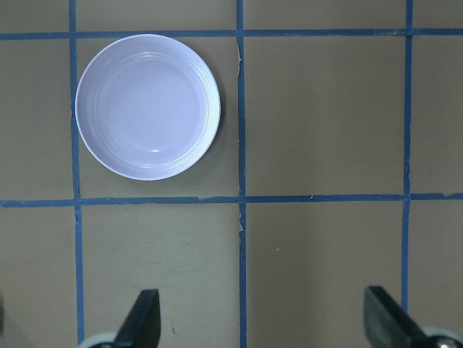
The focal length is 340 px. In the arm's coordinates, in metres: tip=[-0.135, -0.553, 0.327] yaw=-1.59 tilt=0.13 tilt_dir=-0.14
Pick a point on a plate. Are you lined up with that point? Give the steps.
Plate: at (148, 98)
Going straight down, the gripper lands at: (240, 216)
Gap right in the image ≈ -0.130 m
Gap up in the image ≈ 0.176 m
Image right, in the arm's axes = (cos(yaw), sin(yaw)) = (cos(-1.59), sin(-1.59)) = (-0.019, -1.000)
Image up, in the arm's axes = (-sin(yaw), cos(yaw)) = (1.000, -0.019)
Move = gap right * image right + gap up * image up = -0.130 * (-0.019, -1.000) + 0.176 * (1.000, -0.019) = (0.178, 0.127) m
New position = tip + move = (-0.135, -0.553) + (0.178, 0.127) = (0.043, -0.426) m
Distance to move = sqrt(0.178^2 + 0.127^2) = 0.219 m
Lined up (within 0.02 m)? 0.219 >= 0.02, so no
